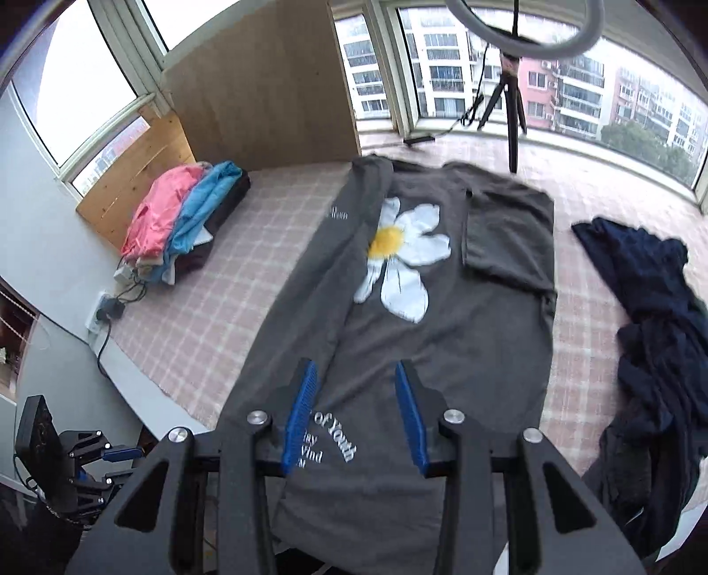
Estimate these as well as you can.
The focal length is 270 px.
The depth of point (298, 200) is 49.3 centimetres.
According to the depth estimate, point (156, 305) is 44.6 centimetres from the camera.
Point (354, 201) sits 41.1 centimetres from the camera.
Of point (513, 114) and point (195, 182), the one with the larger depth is point (195, 182).
